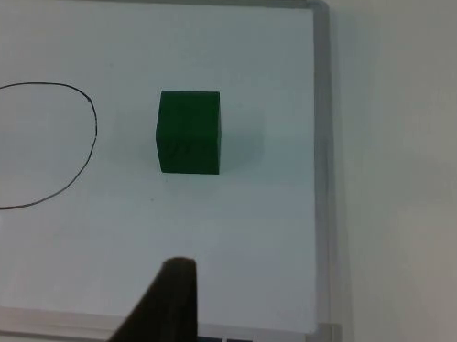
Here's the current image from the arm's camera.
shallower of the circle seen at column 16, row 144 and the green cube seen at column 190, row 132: the green cube
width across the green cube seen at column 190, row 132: 5.0 cm
